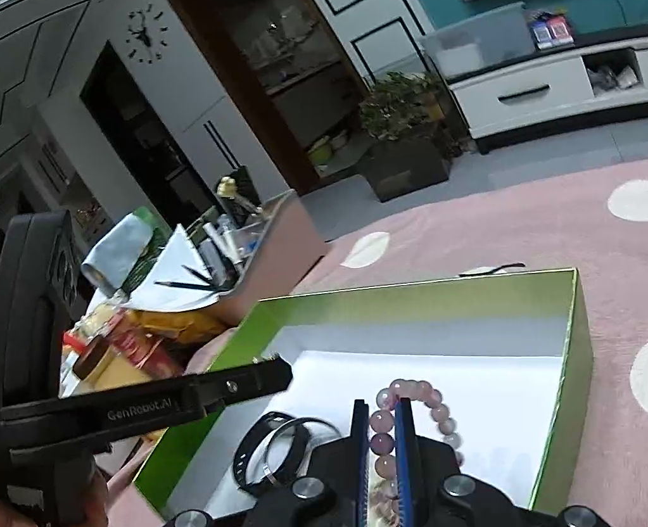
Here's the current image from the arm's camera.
<question>Depth of point column 616, row 319 from the viewer?
1) 21 cm
2) 10 cm</question>
<answer>1) 21 cm</answer>
<question>distance camera point column 593, row 496
1) 24 cm
2) 13 cm</question>
<answer>2) 13 cm</answer>
<question>Compute the depth of point column 491, row 399 in camera coordinates.
1) 12 cm
2) 22 cm</question>
<answer>2) 22 cm</answer>
<question>Which one is closer up, point column 206, row 120 or point column 198, row 338?
1) point column 206, row 120
2) point column 198, row 338</question>
<answer>2) point column 198, row 338</answer>
<question>I want to know how far point column 223, row 329 is from the camera.
1) 111 cm
2) 231 cm
3) 26 cm
4) 53 cm</question>
<answer>4) 53 cm</answer>
<question>What distance separates point column 593, row 496 from point column 616, row 319?
1) 13 cm
2) 9 cm</question>
<answer>1) 13 cm</answer>
<question>depth from camera for point column 241, row 142
1) 144 cm
2) 276 cm
3) 529 cm</question>
<answer>2) 276 cm</answer>
